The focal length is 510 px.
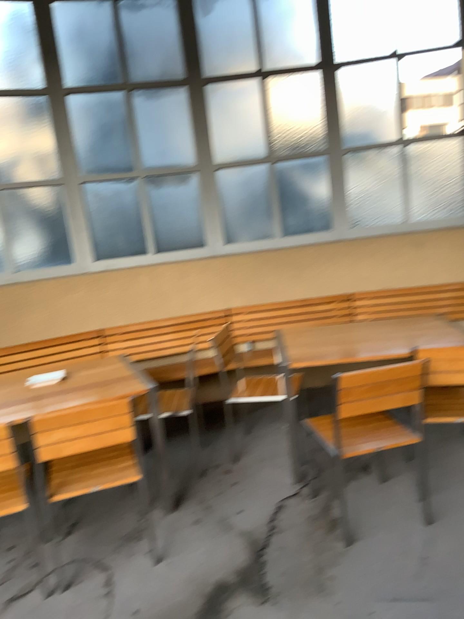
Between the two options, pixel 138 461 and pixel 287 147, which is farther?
pixel 287 147

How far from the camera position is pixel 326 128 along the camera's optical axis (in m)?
4.43

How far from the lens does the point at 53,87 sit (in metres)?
4.07

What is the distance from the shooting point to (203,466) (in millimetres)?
3387

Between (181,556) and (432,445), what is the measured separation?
1790 mm

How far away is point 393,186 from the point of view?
4.50m

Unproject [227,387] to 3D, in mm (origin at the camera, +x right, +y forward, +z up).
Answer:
(-26, 3543, -581)

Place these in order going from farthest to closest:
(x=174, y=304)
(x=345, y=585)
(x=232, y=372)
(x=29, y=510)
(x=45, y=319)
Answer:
(x=174, y=304) > (x=45, y=319) > (x=232, y=372) > (x=29, y=510) > (x=345, y=585)

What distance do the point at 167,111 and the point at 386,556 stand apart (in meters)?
3.64

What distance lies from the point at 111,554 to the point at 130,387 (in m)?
0.82

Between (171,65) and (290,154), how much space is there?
1.24 meters

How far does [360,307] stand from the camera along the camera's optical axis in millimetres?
4426

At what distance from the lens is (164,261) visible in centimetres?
442

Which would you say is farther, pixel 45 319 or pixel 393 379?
pixel 45 319

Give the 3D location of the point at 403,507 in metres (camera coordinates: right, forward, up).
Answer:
(0.90, 2.67, -1.07)

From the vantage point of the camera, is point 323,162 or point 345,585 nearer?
point 345,585

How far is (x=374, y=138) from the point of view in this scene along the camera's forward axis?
443cm

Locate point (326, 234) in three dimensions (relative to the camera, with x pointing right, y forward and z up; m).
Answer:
(0.85, 4.57, 0.61)

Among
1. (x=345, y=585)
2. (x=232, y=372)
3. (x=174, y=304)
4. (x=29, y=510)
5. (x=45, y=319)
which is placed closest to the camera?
(x=345, y=585)

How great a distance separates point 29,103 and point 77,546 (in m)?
3.23

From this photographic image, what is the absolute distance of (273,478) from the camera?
10.3 feet

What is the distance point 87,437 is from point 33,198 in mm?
2552

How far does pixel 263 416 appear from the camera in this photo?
4.18 m
